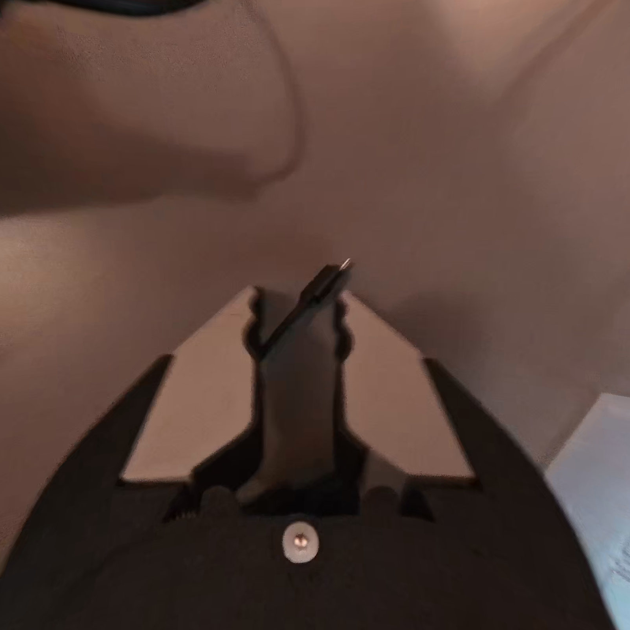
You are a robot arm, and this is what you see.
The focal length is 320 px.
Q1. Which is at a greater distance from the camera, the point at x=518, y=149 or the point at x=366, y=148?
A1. The point at x=518, y=149

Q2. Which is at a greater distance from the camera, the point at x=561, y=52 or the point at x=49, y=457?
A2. The point at x=561, y=52

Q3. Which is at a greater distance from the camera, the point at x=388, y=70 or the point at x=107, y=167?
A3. The point at x=388, y=70

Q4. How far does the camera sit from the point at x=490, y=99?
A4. Approximately 18.1 cm

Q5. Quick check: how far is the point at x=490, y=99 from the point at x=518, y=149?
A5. Approximately 3.1 cm

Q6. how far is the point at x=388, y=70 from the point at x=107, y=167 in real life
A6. Approximately 14.1 cm

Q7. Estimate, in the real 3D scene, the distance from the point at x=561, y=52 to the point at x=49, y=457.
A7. Approximately 33.6 cm

